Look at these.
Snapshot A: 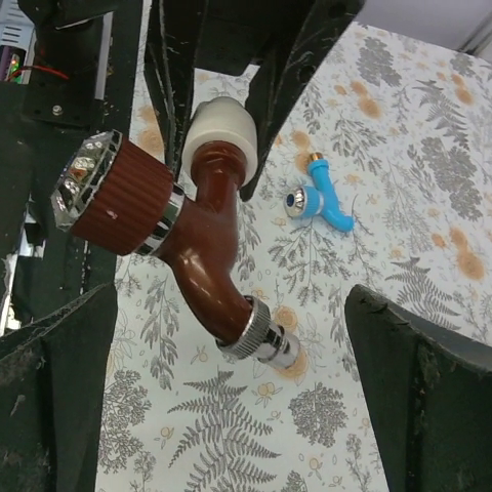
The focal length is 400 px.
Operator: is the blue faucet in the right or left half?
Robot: Right
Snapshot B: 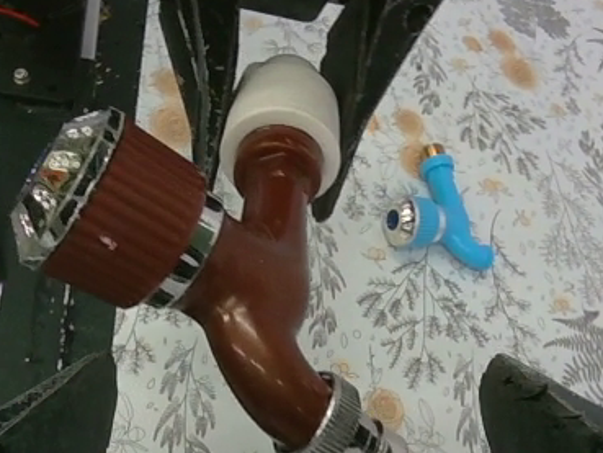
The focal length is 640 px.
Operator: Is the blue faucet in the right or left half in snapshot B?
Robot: Right
